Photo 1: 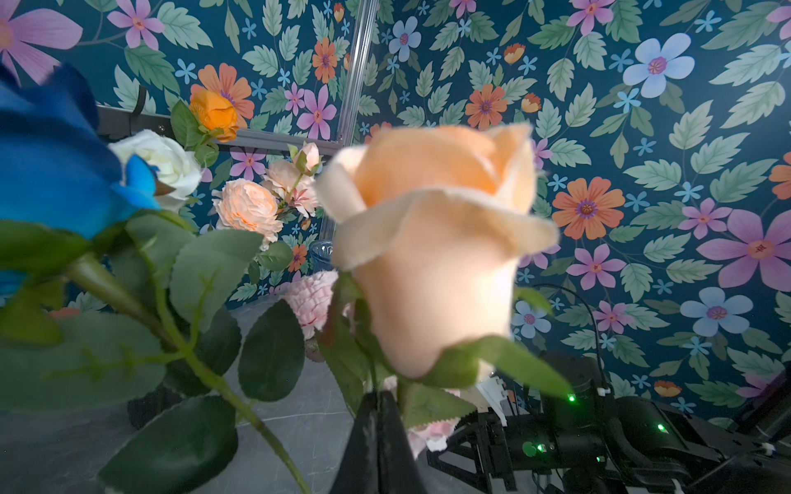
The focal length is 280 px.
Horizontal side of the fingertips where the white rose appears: left
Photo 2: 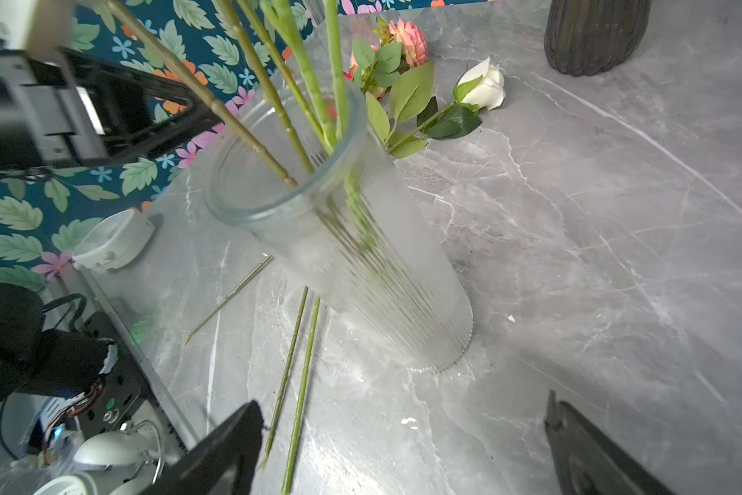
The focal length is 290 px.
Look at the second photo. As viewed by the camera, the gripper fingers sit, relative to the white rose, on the left.
